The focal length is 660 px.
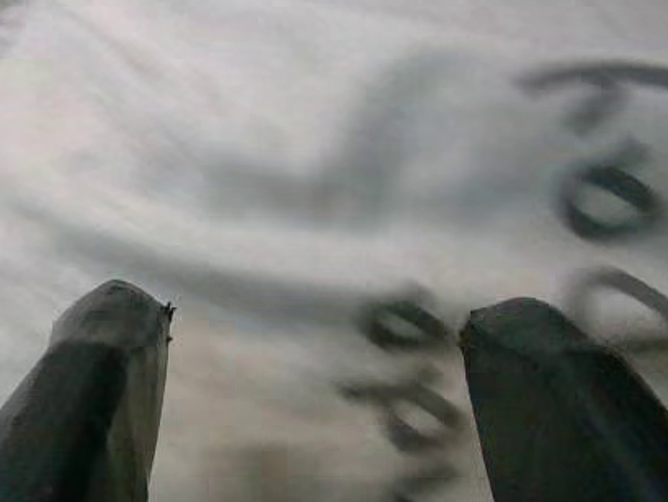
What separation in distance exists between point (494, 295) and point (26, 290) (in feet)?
0.30

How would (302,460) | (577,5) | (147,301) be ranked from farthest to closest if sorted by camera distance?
(577,5) > (302,460) > (147,301)

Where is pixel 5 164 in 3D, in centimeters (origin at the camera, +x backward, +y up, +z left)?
(-14.5, 2.0, 7.4)

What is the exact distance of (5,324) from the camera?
0.13 m

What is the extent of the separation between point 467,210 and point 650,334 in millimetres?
37

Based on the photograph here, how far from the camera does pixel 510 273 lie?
11.7 cm

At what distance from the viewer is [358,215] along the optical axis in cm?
11.9

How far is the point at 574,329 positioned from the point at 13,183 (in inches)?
4.51

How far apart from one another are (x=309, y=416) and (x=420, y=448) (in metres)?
0.02

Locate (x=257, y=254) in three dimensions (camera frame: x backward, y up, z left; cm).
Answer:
(-12.0, -0.1, 1.4)

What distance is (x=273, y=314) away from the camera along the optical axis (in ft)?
0.39

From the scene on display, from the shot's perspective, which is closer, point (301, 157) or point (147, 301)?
point (147, 301)

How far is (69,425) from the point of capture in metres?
0.06

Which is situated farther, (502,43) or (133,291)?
(502,43)

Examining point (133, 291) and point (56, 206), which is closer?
point (133, 291)

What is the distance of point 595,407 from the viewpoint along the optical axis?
0.07 metres

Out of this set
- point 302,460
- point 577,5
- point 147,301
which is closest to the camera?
point 147,301

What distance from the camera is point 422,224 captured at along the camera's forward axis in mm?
118

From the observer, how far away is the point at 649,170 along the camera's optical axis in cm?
11.9

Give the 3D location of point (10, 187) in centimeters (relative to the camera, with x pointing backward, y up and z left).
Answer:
(-13.9, 1.4, 7.1)

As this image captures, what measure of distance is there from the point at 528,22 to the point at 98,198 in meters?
0.09

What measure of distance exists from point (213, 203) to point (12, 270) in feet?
0.15

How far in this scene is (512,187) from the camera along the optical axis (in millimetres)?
119
